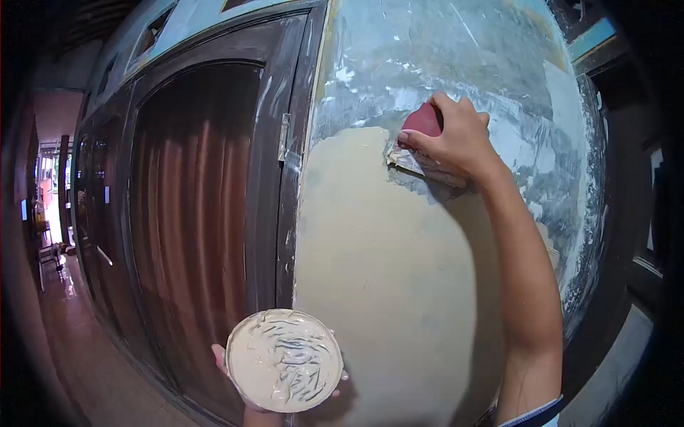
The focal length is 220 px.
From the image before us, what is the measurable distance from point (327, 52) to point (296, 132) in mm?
161

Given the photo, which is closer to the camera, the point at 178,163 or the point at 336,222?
the point at 336,222

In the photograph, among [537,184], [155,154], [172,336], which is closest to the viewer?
[537,184]

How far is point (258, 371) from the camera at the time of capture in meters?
0.210

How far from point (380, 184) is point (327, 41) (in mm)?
278

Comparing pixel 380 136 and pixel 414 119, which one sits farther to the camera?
pixel 380 136

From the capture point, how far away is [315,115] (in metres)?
0.324

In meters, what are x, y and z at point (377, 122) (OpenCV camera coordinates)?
(0.065, -0.143, 0.304)

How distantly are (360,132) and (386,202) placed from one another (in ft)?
0.373

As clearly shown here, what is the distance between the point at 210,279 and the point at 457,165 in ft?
2.771

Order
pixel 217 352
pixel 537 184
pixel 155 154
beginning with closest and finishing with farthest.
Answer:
1. pixel 217 352
2. pixel 537 184
3. pixel 155 154

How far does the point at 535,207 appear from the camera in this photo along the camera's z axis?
0.843ft

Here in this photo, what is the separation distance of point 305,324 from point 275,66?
1.467 feet

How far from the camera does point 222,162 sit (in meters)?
0.663

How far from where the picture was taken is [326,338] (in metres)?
0.277

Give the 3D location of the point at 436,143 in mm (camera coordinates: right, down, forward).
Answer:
(131, -94, 244)

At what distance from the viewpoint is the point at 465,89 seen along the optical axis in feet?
0.853

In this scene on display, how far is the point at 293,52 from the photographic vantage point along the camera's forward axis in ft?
1.045

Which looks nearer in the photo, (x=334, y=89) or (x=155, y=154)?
(x=334, y=89)

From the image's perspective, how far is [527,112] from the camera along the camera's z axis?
23.5cm

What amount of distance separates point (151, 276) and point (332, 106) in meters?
1.126

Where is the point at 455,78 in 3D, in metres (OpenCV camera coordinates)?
(0.198, -0.226, 0.261)

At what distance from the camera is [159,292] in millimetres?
795
